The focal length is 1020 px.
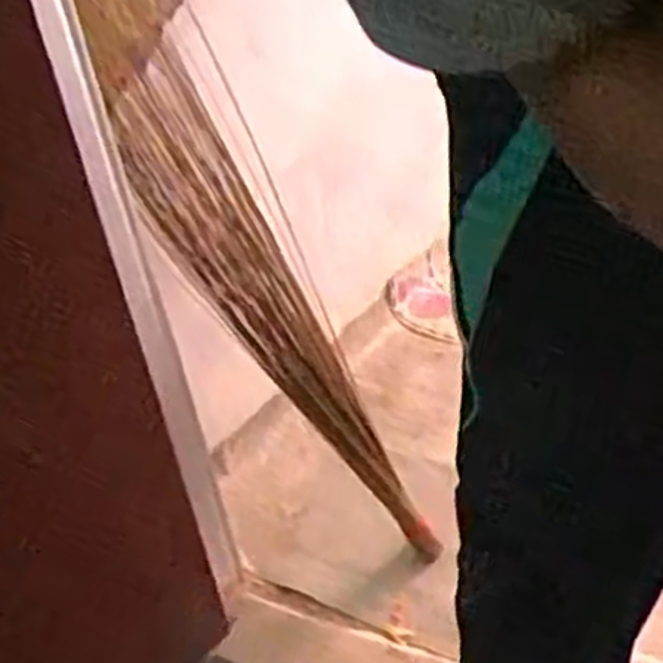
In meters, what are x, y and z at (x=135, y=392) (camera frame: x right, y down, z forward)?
(-0.212, 0.067, 1.114)

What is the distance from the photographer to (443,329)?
2004mm

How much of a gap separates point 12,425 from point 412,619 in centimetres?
64.2

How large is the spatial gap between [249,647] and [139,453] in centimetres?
34.1

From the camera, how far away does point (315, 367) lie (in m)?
1.374

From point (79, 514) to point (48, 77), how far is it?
40.7cm

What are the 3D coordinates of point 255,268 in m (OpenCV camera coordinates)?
(-0.098, -0.080, 1.330)

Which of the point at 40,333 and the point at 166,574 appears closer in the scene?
the point at 40,333

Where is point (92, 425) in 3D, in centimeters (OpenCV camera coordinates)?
(-23.8, 9.4, 102.4)

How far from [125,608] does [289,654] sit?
10.47 inches

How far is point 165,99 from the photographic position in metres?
1.258

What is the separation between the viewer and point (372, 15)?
0.419m

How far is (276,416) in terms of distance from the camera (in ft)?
5.618

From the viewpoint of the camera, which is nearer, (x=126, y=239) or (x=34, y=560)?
(x=34, y=560)

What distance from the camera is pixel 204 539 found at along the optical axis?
1274 mm

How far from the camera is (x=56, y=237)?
3.064ft

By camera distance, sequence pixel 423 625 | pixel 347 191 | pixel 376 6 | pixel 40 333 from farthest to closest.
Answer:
pixel 347 191, pixel 423 625, pixel 40 333, pixel 376 6

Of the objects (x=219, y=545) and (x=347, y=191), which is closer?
(x=219, y=545)

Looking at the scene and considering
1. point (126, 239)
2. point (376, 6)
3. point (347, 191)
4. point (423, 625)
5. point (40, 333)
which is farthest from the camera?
point (347, 191)

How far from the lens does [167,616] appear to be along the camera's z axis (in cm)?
120.3

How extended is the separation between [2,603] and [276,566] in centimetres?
73.9

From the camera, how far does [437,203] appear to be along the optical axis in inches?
80.63

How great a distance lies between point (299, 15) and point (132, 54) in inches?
13.91
